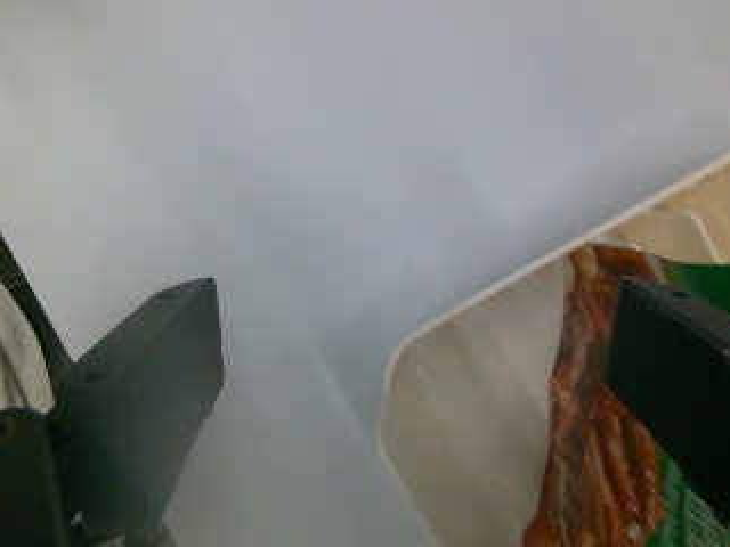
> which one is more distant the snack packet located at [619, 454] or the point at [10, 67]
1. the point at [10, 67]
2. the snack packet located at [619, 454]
1.
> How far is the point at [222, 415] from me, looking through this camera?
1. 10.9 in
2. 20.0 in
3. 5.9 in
1.
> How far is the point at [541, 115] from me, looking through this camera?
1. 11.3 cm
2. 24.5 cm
2.
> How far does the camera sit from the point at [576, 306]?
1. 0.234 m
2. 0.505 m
1.
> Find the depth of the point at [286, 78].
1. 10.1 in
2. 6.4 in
1.
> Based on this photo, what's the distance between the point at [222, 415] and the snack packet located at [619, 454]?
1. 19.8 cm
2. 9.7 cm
1.
